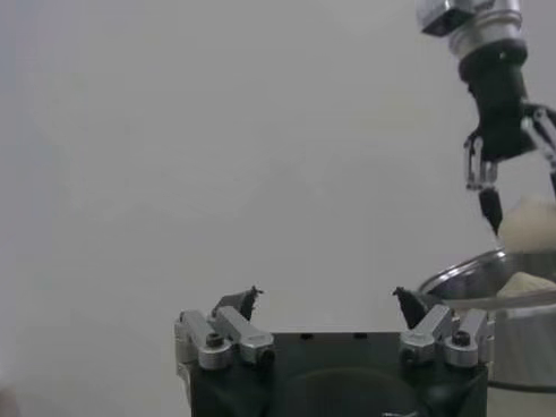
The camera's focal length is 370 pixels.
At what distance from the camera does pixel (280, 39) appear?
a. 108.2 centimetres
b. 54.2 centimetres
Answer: b
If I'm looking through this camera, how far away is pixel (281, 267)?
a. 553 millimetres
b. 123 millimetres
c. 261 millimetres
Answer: a
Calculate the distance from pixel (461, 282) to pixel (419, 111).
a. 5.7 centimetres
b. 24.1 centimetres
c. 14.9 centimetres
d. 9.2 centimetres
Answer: b
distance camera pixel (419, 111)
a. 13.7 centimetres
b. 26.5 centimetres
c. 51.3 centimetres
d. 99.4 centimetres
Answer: c
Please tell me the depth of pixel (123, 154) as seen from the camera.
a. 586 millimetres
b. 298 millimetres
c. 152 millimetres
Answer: a
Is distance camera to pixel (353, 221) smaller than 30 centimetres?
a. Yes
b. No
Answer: b
